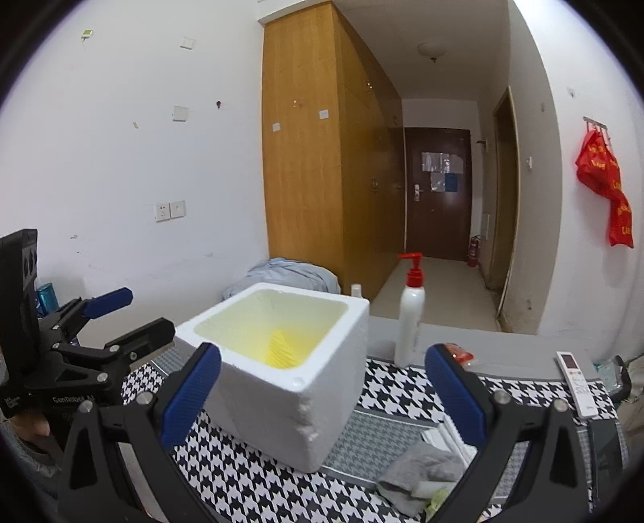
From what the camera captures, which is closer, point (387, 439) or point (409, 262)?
point (387, 439)

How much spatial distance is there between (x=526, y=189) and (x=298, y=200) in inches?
65.59

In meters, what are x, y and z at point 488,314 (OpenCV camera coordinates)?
(1.532, 0.378, 1.890)

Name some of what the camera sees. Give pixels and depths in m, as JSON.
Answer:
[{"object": "crumpled grey cloth", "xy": [418, 473], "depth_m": 0.190}]

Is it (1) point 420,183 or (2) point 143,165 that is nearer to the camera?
(2) point 143,165

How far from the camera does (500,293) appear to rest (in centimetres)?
224.3

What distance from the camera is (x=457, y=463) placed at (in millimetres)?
178

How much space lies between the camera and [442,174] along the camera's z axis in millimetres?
3172

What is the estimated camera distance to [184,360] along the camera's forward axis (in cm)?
23.8

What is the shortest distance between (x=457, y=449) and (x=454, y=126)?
398.7 centimetres

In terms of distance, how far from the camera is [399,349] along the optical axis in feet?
1.284

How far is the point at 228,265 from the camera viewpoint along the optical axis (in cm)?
144.9

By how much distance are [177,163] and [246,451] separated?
4.188 feet

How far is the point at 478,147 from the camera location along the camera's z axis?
2.745m

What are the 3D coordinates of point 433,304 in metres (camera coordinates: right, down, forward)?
(1.066, 0.291, 2.187)

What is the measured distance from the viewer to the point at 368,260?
2.055 meters

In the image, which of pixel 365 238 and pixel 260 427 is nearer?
pixel 260 427

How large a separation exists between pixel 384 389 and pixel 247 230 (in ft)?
4.663
